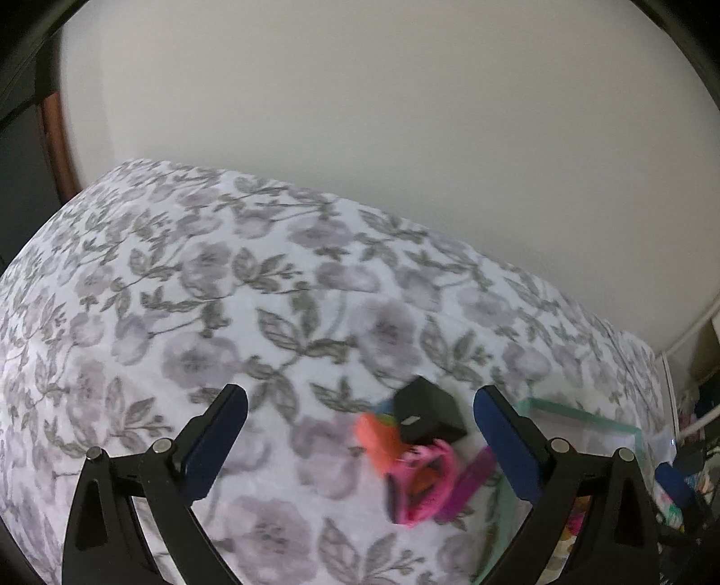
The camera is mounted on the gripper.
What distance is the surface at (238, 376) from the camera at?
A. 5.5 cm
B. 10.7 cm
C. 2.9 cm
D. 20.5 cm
D
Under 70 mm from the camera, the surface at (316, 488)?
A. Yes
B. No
B
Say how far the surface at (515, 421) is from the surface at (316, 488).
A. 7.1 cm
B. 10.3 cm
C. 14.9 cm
C
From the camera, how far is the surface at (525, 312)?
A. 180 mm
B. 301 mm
B
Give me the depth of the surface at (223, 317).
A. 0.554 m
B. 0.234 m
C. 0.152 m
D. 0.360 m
B
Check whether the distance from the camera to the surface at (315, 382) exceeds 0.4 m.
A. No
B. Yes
A
